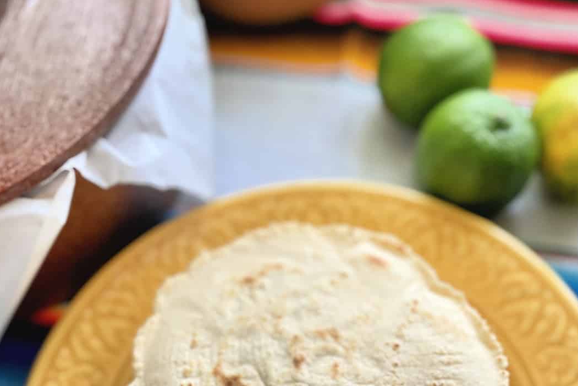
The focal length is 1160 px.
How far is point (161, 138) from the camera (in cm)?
50.3
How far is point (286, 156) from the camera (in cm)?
58.5
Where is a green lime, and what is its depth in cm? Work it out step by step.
Pixel: (477, 151)
Edges: (418, 177), (533, 126)
Size in the image = √((533 - 418)² + (177 - 126)²) = 126 px
Real size ≈ 5.6 cm
Distance = focal length × real size / size in the image = 1160 × 5.6 / 126 = 51.6 cm
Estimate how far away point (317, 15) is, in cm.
63.4
